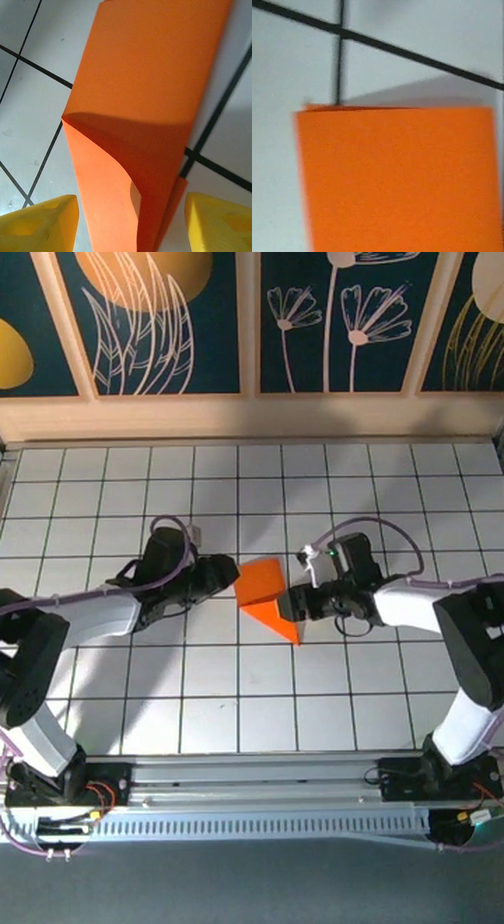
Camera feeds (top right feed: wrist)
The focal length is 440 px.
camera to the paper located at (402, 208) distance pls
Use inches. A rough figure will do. Roughly 7 inches from the viewpoint.
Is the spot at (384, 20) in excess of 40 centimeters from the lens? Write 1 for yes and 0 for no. 0
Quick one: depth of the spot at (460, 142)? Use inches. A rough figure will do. About 8 inches.
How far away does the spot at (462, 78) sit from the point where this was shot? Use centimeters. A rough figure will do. Estimated at 21 centimeters.
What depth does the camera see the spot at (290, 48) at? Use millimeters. Close to 155 millimeters.
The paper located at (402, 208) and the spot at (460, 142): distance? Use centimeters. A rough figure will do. Around 4 centimeters.
